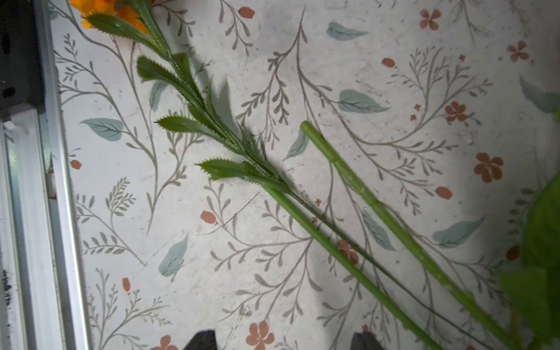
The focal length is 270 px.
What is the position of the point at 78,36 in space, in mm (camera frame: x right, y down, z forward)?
(-149, -95, 211)

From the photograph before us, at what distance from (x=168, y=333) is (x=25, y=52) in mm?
214

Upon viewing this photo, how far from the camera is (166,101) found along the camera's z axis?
0.637ft

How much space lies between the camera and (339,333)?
0.526 feet

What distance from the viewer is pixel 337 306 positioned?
163mm

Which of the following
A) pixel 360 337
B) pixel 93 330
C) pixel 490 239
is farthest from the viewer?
pixel 93 330

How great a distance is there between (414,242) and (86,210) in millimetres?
218

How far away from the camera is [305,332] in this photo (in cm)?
16.3

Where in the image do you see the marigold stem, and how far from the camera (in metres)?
[327, 244], 0.161 metres

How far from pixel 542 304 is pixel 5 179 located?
0.33m

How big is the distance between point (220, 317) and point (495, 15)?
24.3cm

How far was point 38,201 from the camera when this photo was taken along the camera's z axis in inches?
7.91

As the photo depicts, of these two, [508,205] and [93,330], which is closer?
[508,205]

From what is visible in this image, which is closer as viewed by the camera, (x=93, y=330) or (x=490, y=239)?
(x=490, y=239)

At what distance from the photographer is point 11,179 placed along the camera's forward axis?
20.6cm

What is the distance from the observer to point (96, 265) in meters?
0.19

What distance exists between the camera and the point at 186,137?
189 millimetres

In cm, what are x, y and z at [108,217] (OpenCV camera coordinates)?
(-11.8, 2.8, 19.1)
